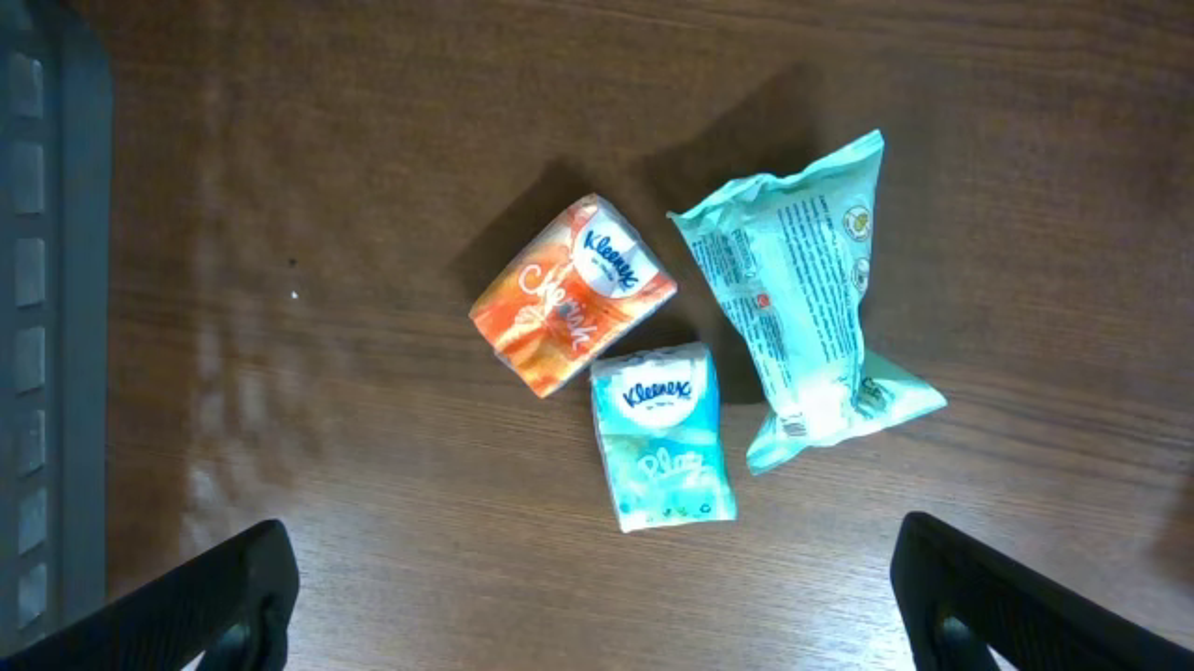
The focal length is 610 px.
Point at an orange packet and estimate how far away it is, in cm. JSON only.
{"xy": [583, 286], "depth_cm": 25.0}
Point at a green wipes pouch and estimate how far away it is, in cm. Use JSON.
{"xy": [777, 232], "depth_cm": 22.1}
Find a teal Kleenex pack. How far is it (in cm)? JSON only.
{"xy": [657, 399], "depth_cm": 25.1}
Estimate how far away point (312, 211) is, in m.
0.278
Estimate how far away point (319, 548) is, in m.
0.311
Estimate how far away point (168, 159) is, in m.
0.279
